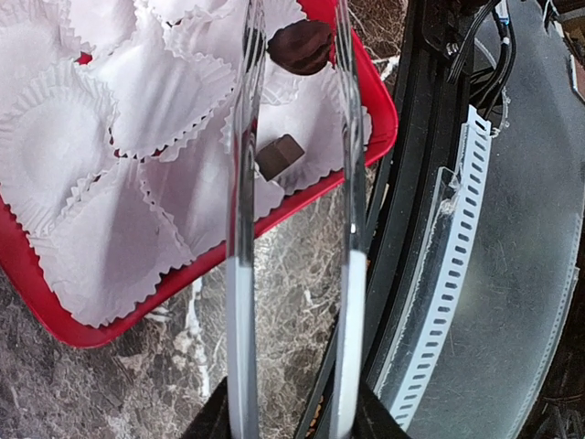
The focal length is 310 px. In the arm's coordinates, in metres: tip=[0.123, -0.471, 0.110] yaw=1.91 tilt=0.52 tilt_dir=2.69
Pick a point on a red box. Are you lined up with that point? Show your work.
Red box: pixel (19, 261)
Where the gripper would land: (230, 305)
Gap right in the picture ~ -0.103 m
Gap up in the picture ~ 0.038 m
Picture right, in the arm's axes = (cos(yaw), sin(yaw)) = (cos(1.91), sin(1.91)) = (-0.333, 0.943)
Picture up, in the arm's axes = (-sin(yaw), cos(yaw)) = (-0.943, -0.333)
Move = gap right * picture right + gap up * picture up = -0.103 * (-0.333, 0.943) + 0.038 * (-0.943, -0.333) = (-0.002, -0.110) m
New position = tip + move = (0.123, -0.471) + (-0.002, -0.110) = (0.121, -0.581) m
Distance to move = sqrt((-0.002)**2 + (-0.110)**2) = 0.110 m
Lined up (within 0.02 m)? 0.110 >= 0.02, so no
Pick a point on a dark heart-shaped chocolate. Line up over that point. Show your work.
Dark heart-shaped chocolate: pixel (299, 46)
Where the gripper would land: (230, 305)
Gap right in the picture ~ 0.015 m
Gap up in the picture ~ 0.123 m
Picture right, in the arm's axes = (cos(yaw), sin(yaw)) = (cos(1.91), sin(1.91)) = (-0.333, 0.943)
Picture up, in the arm's axes = (-sin(yaw), cos(yaw)) = (-0.943, -0.333)
Move = gap right * picture right + gap up * picture up = 0.015 * (-0.333, 0.943) + 0.123 * (-0.943, -0.333) = (-0.121, -0.027) m
New position = tip + move = (0.123, -0.471) + (-0.121, -0.027) = (0.002, -0.498) m
Distance to move = sqrt((-0.121)**2 + (-0.027)**2) = 0.124 m
Lined up before moving (within 0.02 m)? 0.124 >= 0.02, so no
